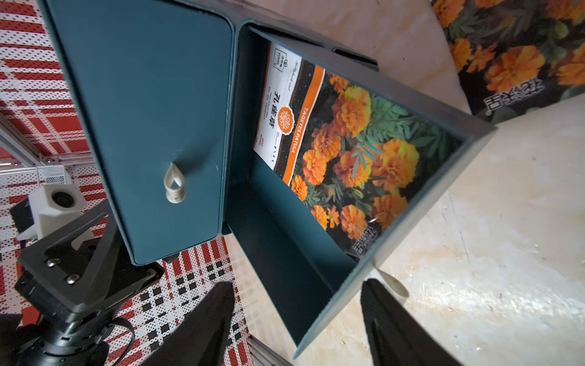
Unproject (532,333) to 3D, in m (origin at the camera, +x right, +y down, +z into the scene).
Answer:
(0.176, 0.106, 0.151)

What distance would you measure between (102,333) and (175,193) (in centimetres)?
19.3

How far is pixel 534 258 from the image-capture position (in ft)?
0.47

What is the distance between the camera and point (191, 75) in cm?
11.5

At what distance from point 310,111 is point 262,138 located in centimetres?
7.1

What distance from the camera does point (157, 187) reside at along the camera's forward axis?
145mm

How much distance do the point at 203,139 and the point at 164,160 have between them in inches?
1.11

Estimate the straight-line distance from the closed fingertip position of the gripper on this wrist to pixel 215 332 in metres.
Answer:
0.04

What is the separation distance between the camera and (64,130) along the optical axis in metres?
0.57

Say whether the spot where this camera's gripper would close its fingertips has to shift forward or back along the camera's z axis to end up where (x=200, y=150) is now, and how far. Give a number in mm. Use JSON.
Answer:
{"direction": "forward", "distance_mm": 50}

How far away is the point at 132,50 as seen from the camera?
96 mm

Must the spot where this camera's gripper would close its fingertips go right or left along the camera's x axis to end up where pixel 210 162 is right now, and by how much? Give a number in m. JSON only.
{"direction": "left", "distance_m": 0.064}

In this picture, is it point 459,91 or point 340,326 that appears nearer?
point 459,91

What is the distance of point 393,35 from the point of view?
19.0cm

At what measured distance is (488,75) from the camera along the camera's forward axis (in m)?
0.14

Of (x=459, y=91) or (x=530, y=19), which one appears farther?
(x=459, y=91)

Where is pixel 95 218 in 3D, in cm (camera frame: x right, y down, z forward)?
(-17.1, 3.1, 17.6)

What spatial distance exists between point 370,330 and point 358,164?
0.09 metres

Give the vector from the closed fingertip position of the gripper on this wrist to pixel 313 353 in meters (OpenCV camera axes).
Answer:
(0.038, 0.264, 0.304)

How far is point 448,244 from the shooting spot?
18.4 centimetres

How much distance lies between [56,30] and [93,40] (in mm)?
10

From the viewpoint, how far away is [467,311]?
181 mm

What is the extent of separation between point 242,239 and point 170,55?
0.18 metres

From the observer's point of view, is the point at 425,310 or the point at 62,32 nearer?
the point at 62,32

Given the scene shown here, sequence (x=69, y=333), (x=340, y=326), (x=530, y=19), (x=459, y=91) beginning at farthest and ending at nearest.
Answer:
(x=340, y=326) → (x=69, y=333) → (x=459, y=91) → (x=530, y=19)

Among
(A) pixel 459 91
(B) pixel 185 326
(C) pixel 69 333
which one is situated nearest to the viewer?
(B) pixel 185 326

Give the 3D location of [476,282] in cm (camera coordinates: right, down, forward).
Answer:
(15.4, 8.1, 17.3)
